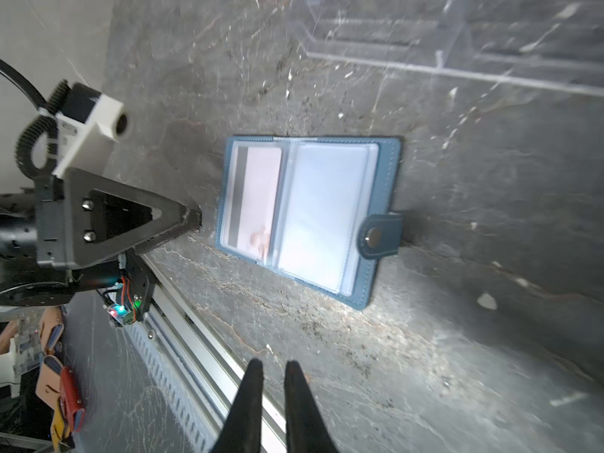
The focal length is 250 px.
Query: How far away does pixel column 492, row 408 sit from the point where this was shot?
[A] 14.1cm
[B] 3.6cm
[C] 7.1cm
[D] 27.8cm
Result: [A]
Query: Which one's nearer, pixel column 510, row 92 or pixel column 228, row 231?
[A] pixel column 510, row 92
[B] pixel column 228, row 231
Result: [A]
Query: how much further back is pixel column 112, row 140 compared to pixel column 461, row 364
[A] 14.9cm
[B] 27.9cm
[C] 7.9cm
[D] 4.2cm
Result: [C]
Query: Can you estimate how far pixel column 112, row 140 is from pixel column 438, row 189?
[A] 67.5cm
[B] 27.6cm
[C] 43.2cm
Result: [B]
